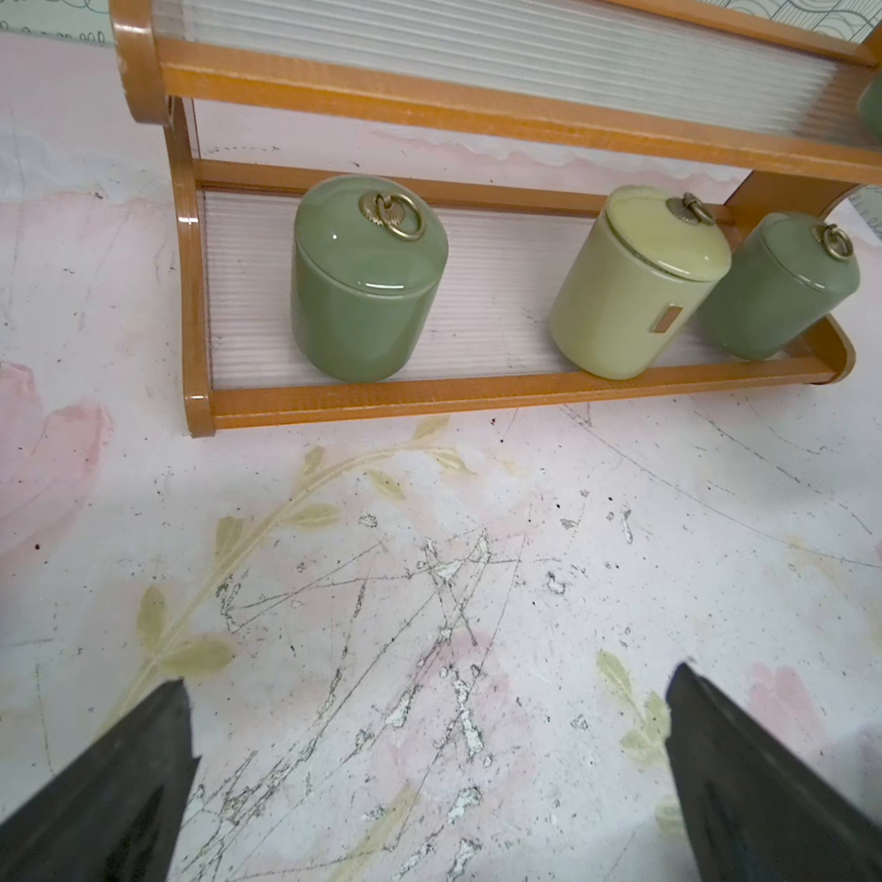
How far is the sage green canister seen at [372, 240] from the fingertips along the camera's axes (x forward, y left, z up)? Express x, y, z in cm as the signed offset from the fingertips to it.

(12.6, 2.7, 12.9)

